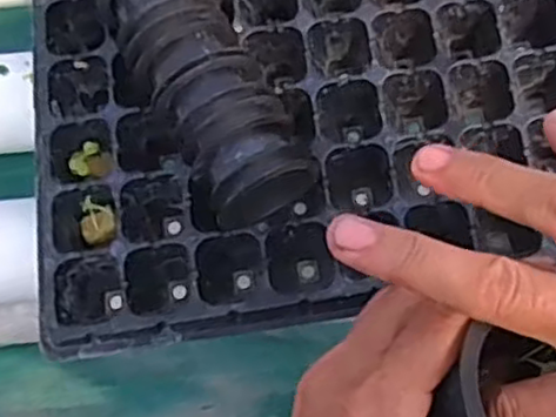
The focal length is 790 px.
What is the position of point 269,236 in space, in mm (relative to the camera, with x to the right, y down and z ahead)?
(-1, 13, 395)

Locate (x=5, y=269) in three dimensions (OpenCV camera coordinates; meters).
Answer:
(-0.147, 0.033, 0.470)

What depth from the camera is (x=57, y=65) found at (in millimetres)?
441

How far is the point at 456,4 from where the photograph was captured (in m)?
0.412

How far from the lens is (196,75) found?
367 millimetres

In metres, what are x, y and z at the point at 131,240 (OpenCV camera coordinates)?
(-0.071, 0.016, 0.418)

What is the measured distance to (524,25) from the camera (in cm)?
42.7

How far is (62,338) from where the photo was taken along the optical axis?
399 mm

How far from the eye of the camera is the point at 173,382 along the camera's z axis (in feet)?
4.400

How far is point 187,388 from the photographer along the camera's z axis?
134.0 centimetres

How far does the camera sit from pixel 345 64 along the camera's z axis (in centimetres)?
44.7

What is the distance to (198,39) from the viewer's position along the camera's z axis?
38.0cm
